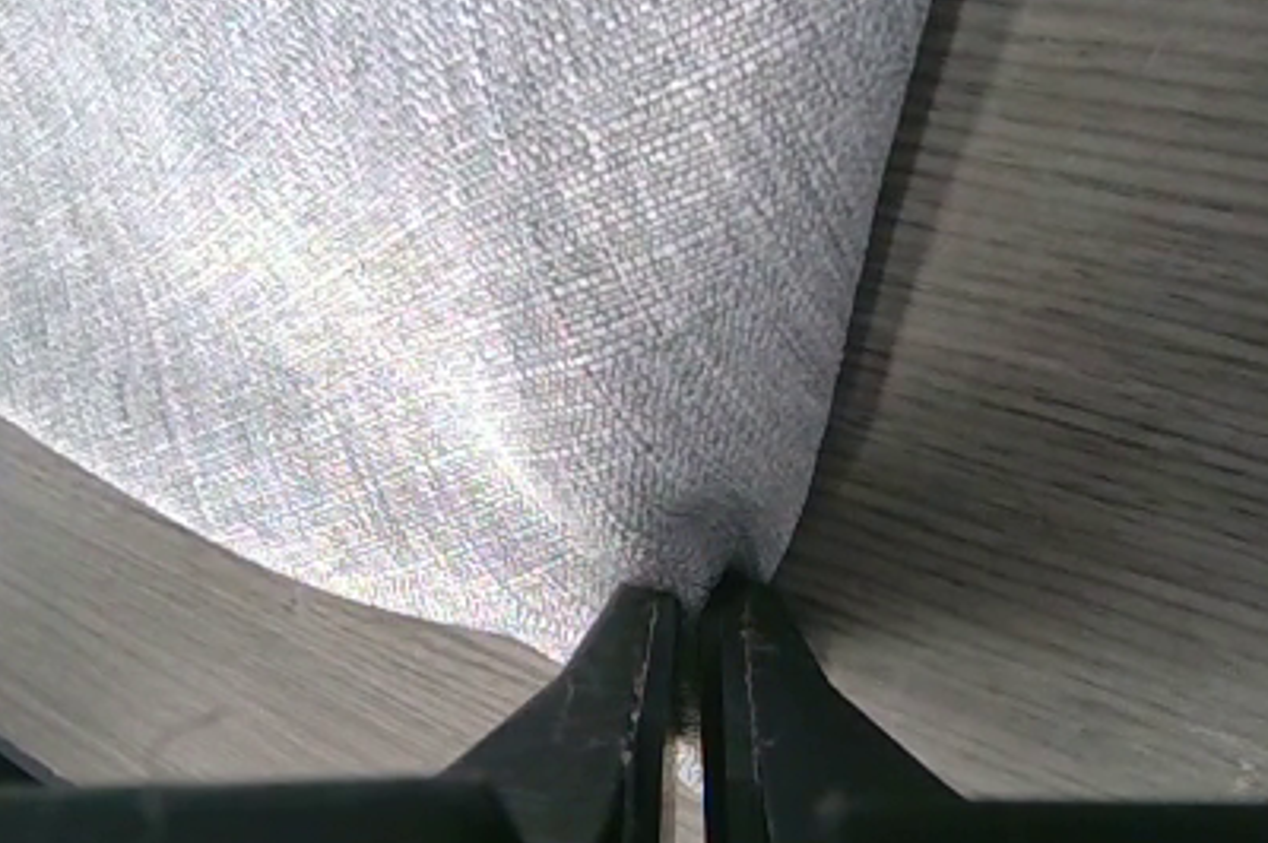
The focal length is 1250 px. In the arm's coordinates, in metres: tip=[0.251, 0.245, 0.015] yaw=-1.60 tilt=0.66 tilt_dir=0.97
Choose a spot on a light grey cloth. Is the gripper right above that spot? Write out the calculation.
Light grey cloth: at (350, 109)
Going straight down, the gripper lands at: (717, 598)
Offset right in the image ~ -0.045 m
Offset up in the image ~ 0.055 m
Image right, in the arm's axes = (cos(yaw), sin(yaw)) = (cos(-1.60), sin(-1.60)) = (-0.029, -1.000)
Image up, in the arm's axes = (-sin(yaw), cos(yaw)) = (1.000, -0.029)
Move = offset right * image right + offset up * image up = -0.045 * (-0.029, -1.000) + 0.055 * (1.000, -0.029) = (0.056, 0.043) m
Goal = tip + move = (0.251, 0.245) + (0.056, 0.043) = (0.307, 0.288) m
Distance to move = sqrt(0.056**2 + 0.043**2) = 0.071 m
Lined up (within 0.02 m)? 0.071 >= 0.02, so no
